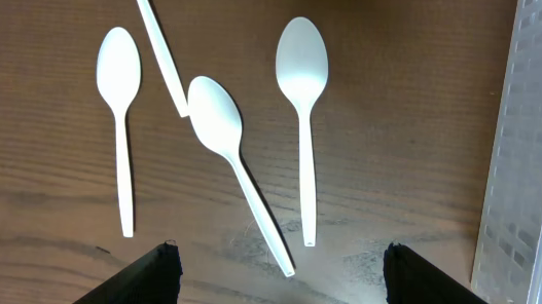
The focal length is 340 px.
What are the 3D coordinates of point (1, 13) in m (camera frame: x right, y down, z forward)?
(-0.221, -0.114, 0.274)

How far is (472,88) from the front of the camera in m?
0.224

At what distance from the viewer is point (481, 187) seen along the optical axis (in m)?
0.232

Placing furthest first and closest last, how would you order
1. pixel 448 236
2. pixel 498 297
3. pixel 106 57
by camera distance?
pixel 106 57, pixel 448 236, pixel 498 297

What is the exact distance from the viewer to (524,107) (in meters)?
0.187

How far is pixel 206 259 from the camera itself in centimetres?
27.5

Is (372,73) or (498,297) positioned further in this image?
(372,73)

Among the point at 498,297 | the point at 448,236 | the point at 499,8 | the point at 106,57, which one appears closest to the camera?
the point at 498,297

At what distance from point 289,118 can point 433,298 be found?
0.189 m

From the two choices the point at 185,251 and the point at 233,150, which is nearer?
the point at 233,150

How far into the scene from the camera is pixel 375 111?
23.7 centimetres

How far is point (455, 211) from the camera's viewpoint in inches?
9.36

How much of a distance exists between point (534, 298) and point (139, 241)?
267mm

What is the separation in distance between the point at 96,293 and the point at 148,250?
23.3cm

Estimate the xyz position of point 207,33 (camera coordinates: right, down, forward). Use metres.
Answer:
(-0.048, -0.089, 0.248)

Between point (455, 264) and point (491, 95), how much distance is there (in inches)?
4.90

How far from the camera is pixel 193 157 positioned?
26.4 cm

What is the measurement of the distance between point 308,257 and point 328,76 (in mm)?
139

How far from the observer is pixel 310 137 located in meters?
0.247

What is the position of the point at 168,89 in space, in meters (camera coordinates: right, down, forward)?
(-0.080, -0.048, 0.260)

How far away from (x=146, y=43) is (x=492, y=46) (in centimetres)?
24.8

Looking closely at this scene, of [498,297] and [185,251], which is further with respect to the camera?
[185,251]

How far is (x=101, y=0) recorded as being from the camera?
0.846 feet
